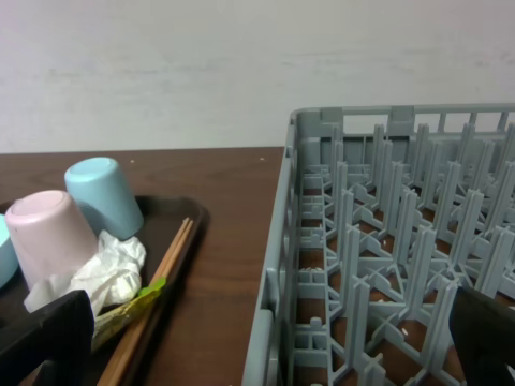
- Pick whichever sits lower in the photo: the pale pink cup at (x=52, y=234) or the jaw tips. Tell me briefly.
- The jaw tips are lower in the photo.
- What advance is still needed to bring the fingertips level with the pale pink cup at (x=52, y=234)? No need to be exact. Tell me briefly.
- Approximately 19 centimetres.
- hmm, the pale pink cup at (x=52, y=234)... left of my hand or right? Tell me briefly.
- It's left for the pale pink cup at (x=52, y=234).
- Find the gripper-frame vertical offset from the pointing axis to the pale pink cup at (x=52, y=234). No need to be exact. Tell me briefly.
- The gripper should go 9 centimetres down.
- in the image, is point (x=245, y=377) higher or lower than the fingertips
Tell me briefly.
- Point (x=245, y=377) is lower in the image.
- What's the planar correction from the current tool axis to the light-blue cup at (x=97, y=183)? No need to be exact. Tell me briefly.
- Go 19 centimetres left and 7 centimetres down.
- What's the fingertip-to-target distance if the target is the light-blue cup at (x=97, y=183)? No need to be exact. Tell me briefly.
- approx 33 centimetres
